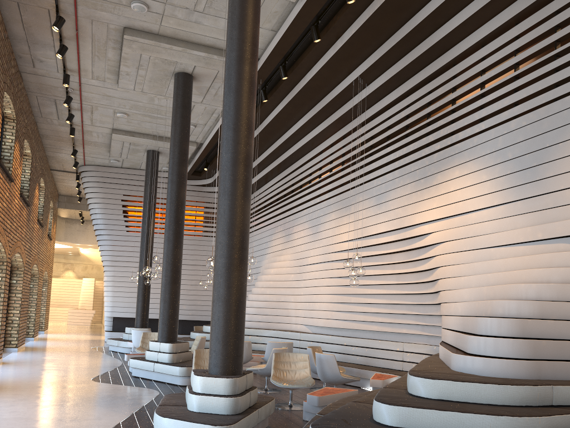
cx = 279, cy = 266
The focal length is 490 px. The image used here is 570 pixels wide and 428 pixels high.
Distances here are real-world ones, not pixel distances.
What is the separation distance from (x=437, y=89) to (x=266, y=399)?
18.3 ft

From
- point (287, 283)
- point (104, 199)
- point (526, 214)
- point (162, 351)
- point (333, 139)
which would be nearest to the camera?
point (526, 214)

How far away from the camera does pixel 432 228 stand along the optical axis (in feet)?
24.8

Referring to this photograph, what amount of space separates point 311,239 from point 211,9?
5.52m

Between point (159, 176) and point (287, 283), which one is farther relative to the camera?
point (159, 176)

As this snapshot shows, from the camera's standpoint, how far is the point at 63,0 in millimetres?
7785

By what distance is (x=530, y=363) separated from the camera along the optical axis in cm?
429

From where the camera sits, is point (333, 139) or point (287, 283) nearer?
point (333, 139)

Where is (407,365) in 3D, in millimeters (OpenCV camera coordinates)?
(2380, 1827, 9096)

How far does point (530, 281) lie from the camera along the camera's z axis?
5.29 meters

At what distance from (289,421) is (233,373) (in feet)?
5.12

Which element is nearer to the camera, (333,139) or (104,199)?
(333,139)

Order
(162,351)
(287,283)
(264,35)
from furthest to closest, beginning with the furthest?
(287,283), (162,351), (264,35)

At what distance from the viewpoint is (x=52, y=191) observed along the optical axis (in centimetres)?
1932

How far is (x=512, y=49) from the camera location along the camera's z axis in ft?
20.8

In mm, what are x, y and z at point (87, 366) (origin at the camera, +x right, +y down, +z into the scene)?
(-4162, 2159, 10629)

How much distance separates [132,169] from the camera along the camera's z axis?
685 inches

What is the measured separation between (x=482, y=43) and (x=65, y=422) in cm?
734

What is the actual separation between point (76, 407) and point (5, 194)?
5440 mm

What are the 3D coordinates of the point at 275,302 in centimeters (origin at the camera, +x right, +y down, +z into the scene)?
(-9, 92, 1265)

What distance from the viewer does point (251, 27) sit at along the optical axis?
5.50 m

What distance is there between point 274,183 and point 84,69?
6.41 m

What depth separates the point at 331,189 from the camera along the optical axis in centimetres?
1098
